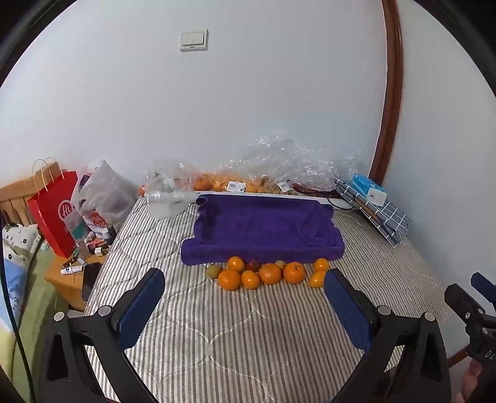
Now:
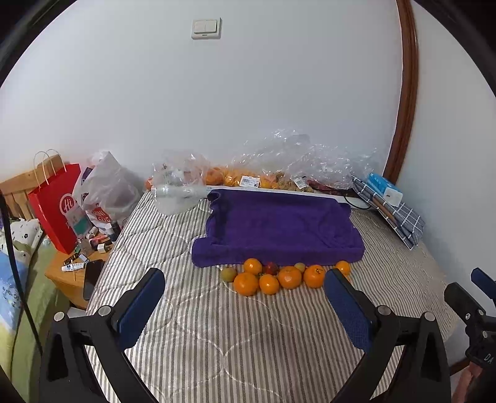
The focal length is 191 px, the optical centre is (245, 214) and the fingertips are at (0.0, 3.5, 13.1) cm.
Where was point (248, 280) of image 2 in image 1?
[231, 276]
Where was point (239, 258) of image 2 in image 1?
[225, 257]
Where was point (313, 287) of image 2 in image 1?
[293, 283]
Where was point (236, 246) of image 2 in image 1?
[222, 246]
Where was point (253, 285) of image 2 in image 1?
[236, 280]
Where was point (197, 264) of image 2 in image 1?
[186, 262]
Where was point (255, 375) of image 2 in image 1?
[237, 362]
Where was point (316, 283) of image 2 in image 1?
[296, 279]
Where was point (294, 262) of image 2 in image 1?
[275, 259]
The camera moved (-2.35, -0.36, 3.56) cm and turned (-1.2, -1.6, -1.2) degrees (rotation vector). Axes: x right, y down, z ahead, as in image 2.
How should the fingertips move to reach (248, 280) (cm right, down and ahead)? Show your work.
Same point in image 1: (231, 276)
Lens distortion: too large to triangulate
Depth by eye ≈ 29.1 cm
Right of the camera ≈ 0.5 cm
Down from the camera ≈ 10.5 cm
From the fingertips = (right, down, depth) − fingertips = (0.5, 10.5, 29.1) − (0.0, 3.5, 13.1) = (0.5, 7.0, 16.0) cm
Is that point where the fingertips would close? no
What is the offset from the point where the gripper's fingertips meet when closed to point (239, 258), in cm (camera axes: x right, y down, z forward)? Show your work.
Same point in image 1: (225, 257)
Lens distortion: too large to triangulate
Depth by eye ≈ 34.3 cm
Right of the camera ≈ -1.1 cm
Down from the camera ≈ 8.1 cm
From the fingertips = (right, down, depth) − fingertips = (-1.1, 8.1, 34.3) − (0.0, 3.5, 13.1) = (-1.1, 4.6, 21.2) cm
Is that point where the fingertips would close? no
